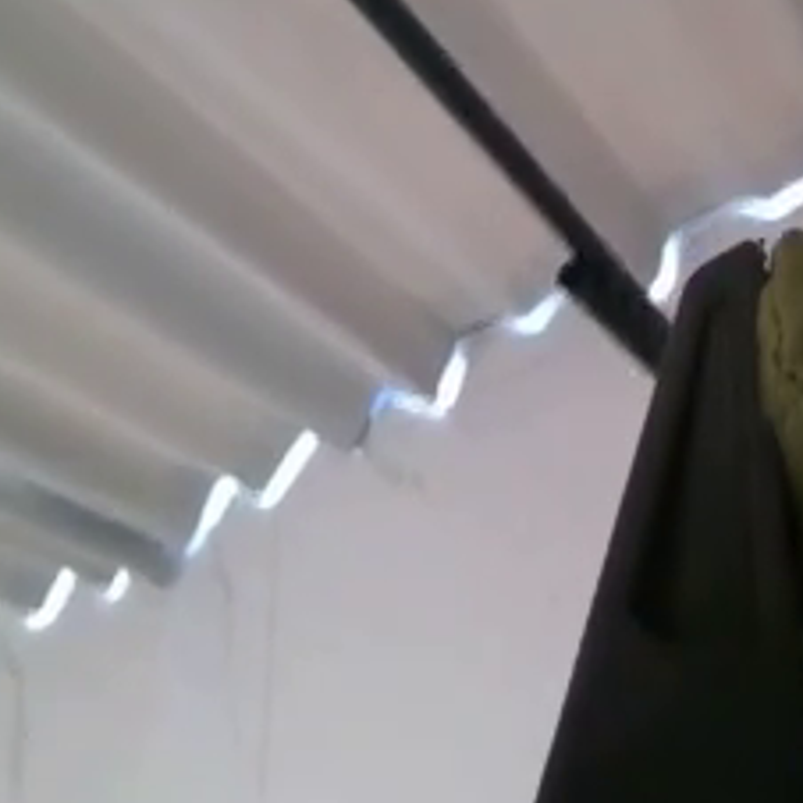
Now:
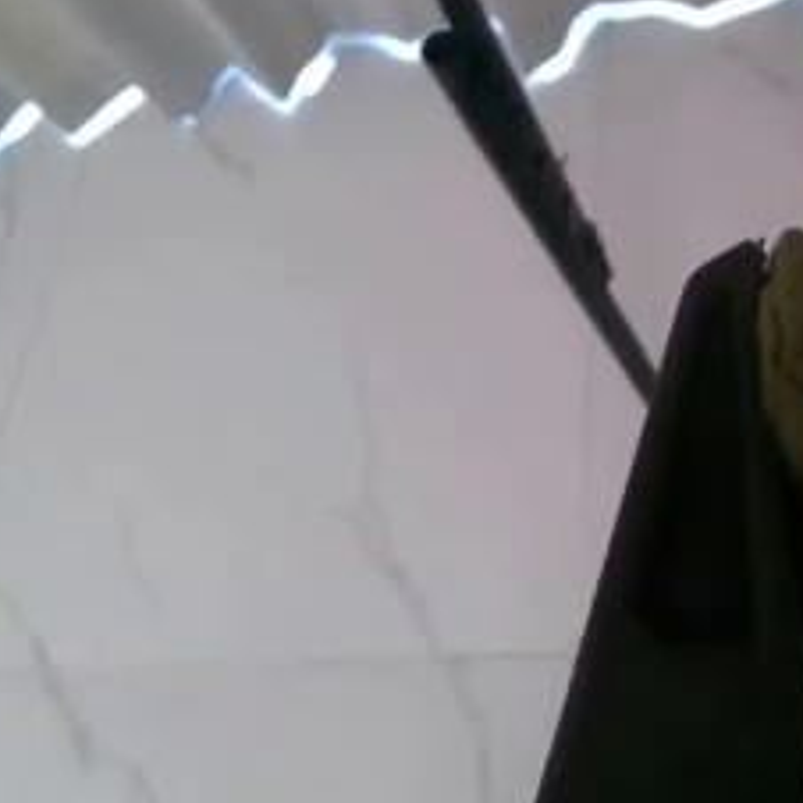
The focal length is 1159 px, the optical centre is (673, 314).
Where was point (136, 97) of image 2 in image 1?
[310, 443]
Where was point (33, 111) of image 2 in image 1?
[228, 485]
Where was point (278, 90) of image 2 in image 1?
[428, 397]
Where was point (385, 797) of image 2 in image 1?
out of view
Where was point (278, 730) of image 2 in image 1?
out of view
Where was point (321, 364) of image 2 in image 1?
[530, 631]
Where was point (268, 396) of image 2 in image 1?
[490, 675]
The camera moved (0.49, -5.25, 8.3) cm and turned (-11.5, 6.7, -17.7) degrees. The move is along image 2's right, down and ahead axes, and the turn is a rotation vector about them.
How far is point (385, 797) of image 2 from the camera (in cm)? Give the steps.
Match in image 1: out of view, so can't triangulate
Depth ≈ 118.8 cm
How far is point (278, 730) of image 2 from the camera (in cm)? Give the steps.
Match in image 1: out of view, so can't triangulate
Depth ≈ 124.6 cm
